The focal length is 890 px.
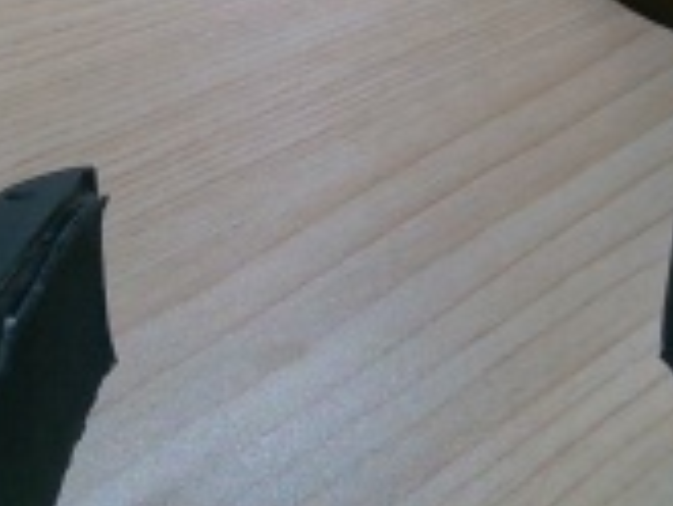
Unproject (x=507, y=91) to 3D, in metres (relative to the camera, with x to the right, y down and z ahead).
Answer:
(0.040, -0.038, 0.206)

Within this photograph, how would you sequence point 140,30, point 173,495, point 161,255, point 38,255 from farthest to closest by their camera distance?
point 140,30 > point 161,255 > point 173,495 > point 38,255

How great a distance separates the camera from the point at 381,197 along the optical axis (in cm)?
18.7

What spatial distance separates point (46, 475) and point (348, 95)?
0.434 feet

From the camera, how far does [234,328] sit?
0.17 metres

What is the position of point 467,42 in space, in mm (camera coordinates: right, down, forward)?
(31, -51, 212)

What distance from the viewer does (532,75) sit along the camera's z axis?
20.9cm

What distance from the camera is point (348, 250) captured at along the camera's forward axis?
180 mm

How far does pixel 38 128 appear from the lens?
185mm

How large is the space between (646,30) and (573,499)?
0.395 feet

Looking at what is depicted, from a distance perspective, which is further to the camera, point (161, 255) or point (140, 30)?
point (140, 30)

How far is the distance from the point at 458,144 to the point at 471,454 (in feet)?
0.23

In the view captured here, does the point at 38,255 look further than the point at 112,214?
No

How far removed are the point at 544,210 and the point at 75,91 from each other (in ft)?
0.35

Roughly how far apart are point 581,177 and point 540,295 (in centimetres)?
3.2

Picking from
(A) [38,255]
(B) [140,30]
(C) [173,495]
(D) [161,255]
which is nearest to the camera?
(A) [38,255]

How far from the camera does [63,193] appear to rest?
9.2 cm

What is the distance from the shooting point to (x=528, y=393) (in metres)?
0.17

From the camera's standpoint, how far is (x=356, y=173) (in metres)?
0.19

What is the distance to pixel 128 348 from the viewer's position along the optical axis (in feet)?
0.54

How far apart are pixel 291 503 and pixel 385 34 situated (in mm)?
111

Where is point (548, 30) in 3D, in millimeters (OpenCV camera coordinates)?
(52, -55, 217)
